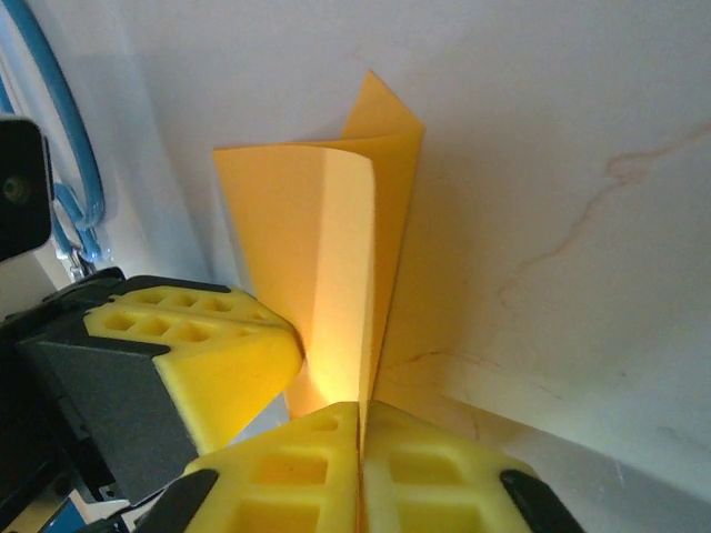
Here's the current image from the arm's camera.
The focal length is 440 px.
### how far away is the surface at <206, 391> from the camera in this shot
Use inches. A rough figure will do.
5 in

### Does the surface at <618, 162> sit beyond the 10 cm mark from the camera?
No

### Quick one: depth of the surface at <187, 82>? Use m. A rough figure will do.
0.13 m

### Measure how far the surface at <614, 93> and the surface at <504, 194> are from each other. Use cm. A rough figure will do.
2 cm

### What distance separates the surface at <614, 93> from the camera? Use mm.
51 mm

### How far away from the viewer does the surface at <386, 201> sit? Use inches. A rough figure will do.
3 in

